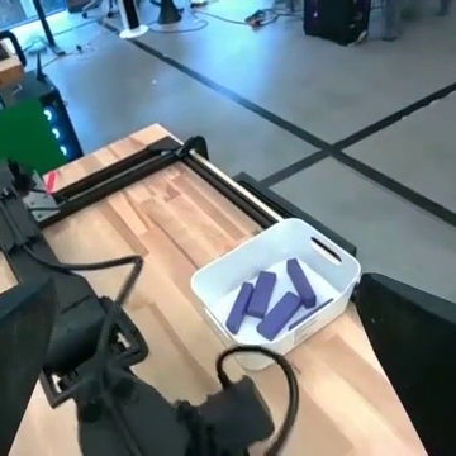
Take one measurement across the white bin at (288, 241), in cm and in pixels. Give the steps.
Real size: about 15.1 cm
Edges: (252, 239), (309, 335)
Size in the image = sqrt((309 - 252)^2 + (335 - 239)^2) = 112 px
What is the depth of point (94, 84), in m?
3.421
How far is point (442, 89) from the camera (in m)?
2.447
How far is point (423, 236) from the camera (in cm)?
169.2
